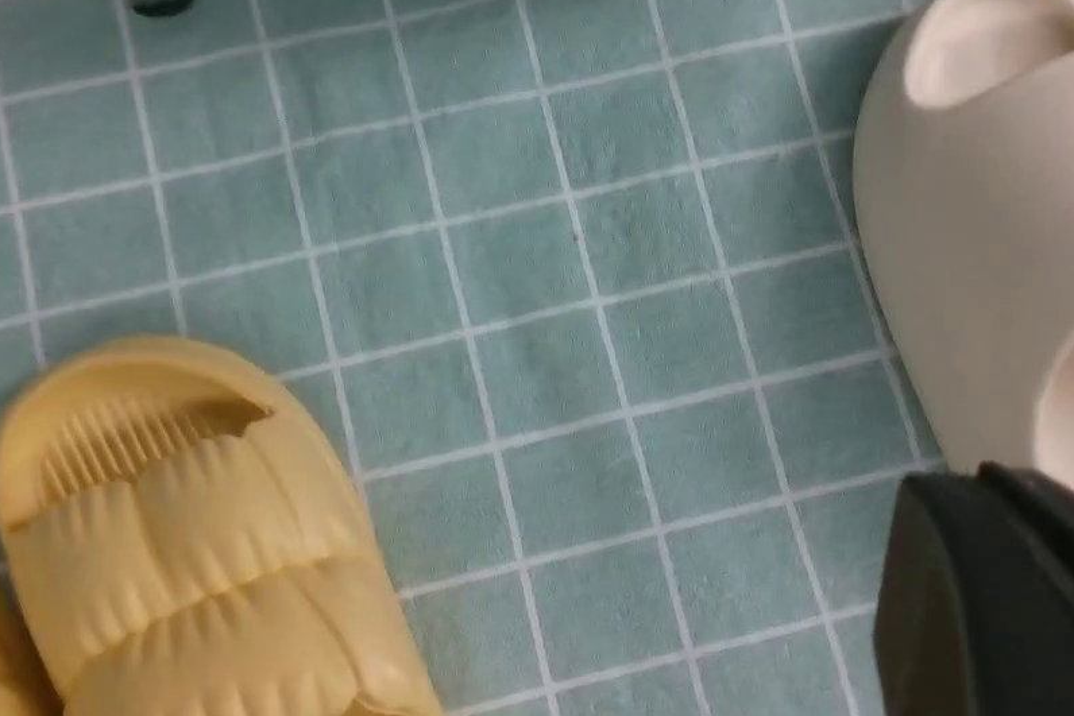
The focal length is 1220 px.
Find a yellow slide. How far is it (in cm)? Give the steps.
Position in the image: (207, 596)
Edges: (31, 629), (365, 511)
Size in the image = √((365 - 31)² + (629 - 511)²) = 354 px
Real size ≈ 10.2 cm
Depth = focal length × real size / size in the image = 1220 × 10.2 / 354 = 35.2 cm
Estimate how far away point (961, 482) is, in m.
0.112
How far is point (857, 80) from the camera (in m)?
0.456
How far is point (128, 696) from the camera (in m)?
0.333
